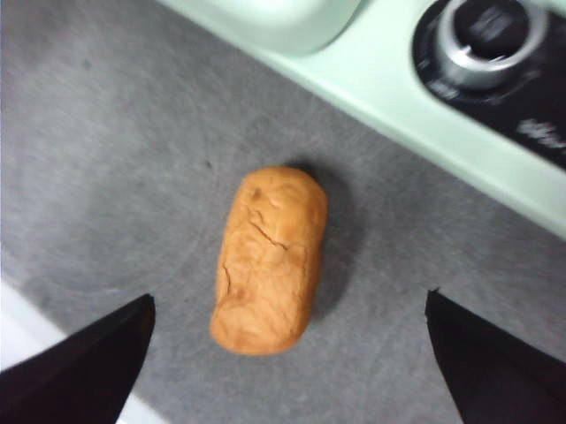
Estimate the straight-line distance from the gripper tips to the potato located at (270, 258). Answer in centimetres. Use a full sentence.
Answer: The potato located at (270, 258) lies roughly 5.6 cm from the fingertips.
how far do the fingers have to go forward to get to the dial located at (484, 35)
Answer in centimetres. Use a full sentence.
Answer: Only counting the approach direction, the dial located at (484, 35) is forward of the fingertip plane by 4.5 cm.
vertical offset, wrist-cam image, gripper line to the dial located at (484, 35)
Answer in centimetres. Use a full sentence.
Answer: In the gripper frame, the vertical correction needed to align with the dial located at (484, 35) is 7.9 cm up.
